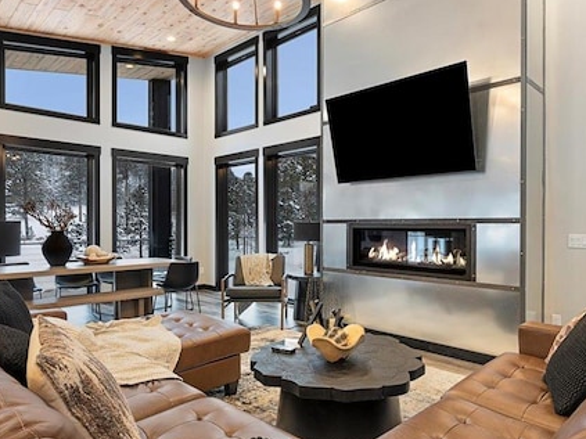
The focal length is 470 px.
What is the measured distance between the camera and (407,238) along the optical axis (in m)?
4.66

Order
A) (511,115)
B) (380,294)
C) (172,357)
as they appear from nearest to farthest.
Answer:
(172,357), (511,115), (380,294)

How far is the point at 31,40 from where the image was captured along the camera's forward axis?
23.0 ft

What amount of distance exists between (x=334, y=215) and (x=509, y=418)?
3651 millimetres

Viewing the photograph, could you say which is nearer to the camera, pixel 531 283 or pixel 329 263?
pixel 531 283

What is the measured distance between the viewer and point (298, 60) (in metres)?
6.87

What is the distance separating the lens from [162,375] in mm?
2463

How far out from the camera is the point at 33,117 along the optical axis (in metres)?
7.04

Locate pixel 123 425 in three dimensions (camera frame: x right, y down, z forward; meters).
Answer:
(-0.49, 0.60, 1.41)

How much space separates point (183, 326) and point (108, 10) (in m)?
4.75

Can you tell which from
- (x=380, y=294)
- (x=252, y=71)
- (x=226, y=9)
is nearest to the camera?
(x=380, y=294)

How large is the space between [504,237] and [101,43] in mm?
6640

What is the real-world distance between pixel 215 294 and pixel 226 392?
15.3 feet

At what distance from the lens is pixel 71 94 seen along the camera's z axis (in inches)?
292

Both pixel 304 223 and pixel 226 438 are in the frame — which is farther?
pixel 304 223

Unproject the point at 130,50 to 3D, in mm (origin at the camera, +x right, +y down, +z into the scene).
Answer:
(-2559, -2699, 7765)

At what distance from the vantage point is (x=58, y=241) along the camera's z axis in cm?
505

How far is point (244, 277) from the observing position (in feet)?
19.5

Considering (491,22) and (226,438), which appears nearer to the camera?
(226,438)

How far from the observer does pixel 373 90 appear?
4703 millimetres

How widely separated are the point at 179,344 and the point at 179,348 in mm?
30

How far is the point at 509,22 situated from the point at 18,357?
13.2 ft

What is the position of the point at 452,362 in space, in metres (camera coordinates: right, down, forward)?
(1.43, 1.28, 4.06)
